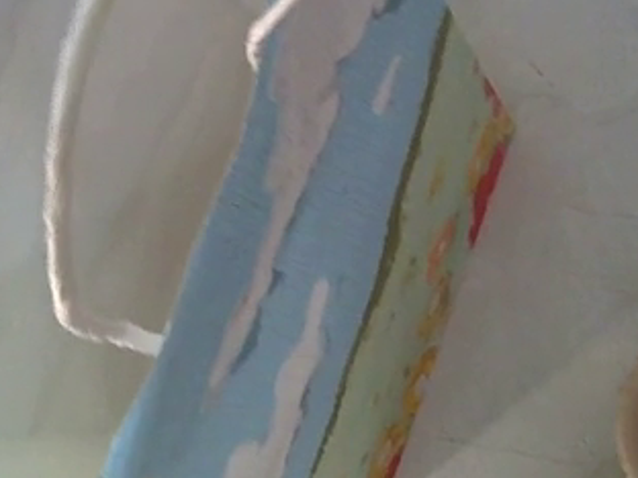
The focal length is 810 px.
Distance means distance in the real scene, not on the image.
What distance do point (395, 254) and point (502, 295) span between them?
0.124 meters

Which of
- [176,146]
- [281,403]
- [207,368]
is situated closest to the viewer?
[207,368]

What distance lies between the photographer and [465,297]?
413 mm

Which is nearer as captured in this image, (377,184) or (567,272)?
(377,184)

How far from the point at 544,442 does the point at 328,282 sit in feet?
0.608

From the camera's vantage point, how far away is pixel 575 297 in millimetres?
392

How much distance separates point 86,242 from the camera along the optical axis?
0.331m

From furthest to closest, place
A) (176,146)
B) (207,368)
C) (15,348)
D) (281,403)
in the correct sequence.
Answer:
(176,146), (15,348), (281,403), (207,368)

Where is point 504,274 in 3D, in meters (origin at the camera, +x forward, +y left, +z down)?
(0.407, -0.092, 0.018)

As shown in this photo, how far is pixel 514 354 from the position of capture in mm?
398

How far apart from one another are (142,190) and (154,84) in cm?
4.8

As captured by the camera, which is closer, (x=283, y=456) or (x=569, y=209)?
(x=283, y=456)

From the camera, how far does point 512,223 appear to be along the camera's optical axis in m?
0.410

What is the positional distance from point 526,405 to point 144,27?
0.248 m

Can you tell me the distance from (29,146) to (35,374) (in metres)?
0.093

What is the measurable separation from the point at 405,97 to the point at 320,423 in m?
0.119

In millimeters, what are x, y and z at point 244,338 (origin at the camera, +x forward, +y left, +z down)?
(220, 21, 27)

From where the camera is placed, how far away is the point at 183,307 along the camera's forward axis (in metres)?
0.172

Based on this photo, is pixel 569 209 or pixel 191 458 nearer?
pixel 191 458

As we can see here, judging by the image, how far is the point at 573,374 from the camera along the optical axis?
386 mm

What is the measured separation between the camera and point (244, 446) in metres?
0.240

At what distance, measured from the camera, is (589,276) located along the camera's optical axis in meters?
0.391

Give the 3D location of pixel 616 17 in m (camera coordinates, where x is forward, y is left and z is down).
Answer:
(0.408, -0.150, -0.112)
